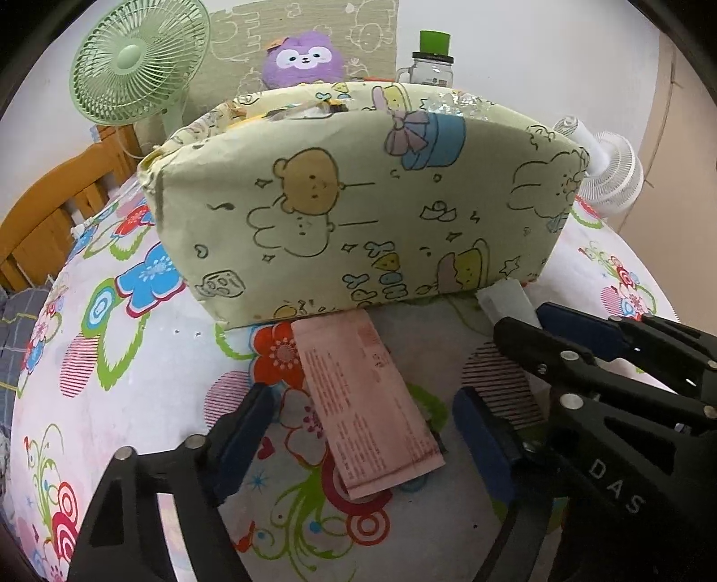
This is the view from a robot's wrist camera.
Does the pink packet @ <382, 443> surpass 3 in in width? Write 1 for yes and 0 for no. 0
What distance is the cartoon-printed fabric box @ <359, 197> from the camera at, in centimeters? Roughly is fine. 9 cm.
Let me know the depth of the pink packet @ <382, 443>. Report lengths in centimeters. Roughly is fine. 10 cm.
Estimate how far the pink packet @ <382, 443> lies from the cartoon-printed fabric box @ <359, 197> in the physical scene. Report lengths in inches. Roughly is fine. 4 in.
